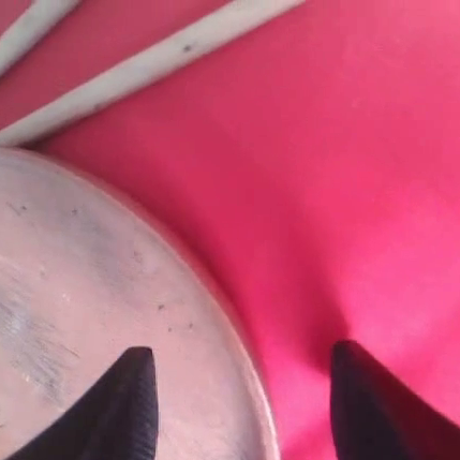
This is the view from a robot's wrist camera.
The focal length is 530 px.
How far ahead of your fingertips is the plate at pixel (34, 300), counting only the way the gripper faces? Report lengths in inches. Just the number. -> 1.8
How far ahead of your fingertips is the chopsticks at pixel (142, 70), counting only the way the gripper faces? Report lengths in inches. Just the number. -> 1.1
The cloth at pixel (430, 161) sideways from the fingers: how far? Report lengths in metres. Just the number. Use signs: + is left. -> -0.036
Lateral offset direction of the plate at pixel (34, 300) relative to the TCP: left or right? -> left
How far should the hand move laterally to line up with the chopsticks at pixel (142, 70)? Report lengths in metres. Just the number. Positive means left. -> 0.023
